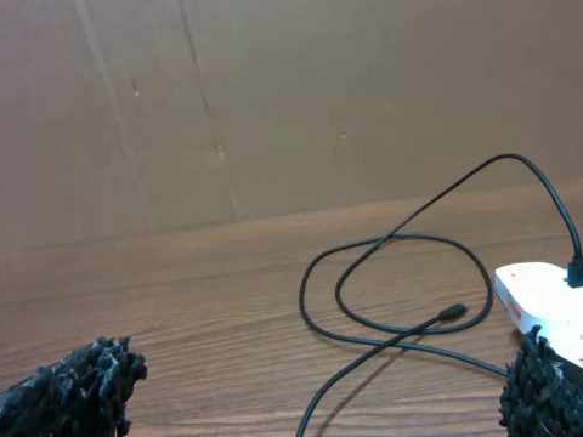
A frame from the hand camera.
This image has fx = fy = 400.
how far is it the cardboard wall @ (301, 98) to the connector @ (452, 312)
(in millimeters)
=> 363mm or so.
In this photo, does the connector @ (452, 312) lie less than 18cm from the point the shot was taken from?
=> No
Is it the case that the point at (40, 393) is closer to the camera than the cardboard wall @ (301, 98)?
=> Yes
